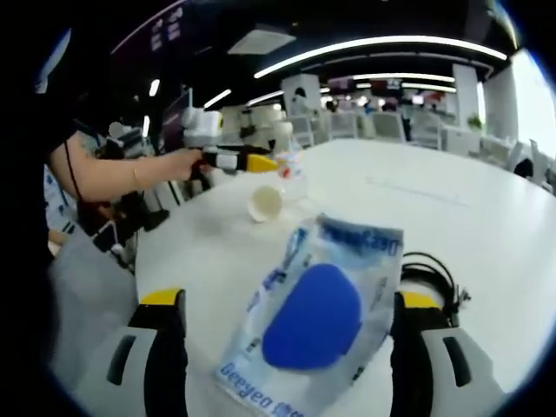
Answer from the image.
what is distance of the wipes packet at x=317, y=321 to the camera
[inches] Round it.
5 in
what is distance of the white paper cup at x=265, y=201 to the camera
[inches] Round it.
14 in
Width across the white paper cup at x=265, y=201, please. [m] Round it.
0.07 m
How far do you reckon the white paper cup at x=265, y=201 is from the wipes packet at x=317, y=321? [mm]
253 mm
